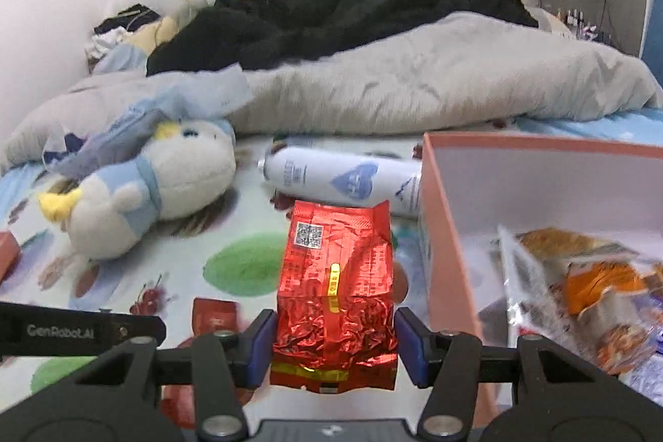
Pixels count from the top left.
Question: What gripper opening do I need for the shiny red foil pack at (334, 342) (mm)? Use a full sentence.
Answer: Width-wise, the shiny red foil pack at (334, 342) comes in at 46 mm.

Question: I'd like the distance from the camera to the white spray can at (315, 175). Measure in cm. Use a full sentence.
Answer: From the viewpoint of this photo, the white spray can at (315, 175) is 41.3 cm away.

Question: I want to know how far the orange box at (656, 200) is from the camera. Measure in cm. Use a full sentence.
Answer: Looking through the camera, the orange box at (656, 200) is about 32.6 cm away.

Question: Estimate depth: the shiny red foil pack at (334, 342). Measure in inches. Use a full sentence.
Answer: The shiny red foil pack at (334, 342) lies at roughly 5.4 in from the camera.

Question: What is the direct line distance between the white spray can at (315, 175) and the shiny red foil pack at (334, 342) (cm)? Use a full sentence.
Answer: Taking depth into account, the white spray can at (315, 175) and the shiny red foil pack at (334, 342) are 29.5 cm apart.

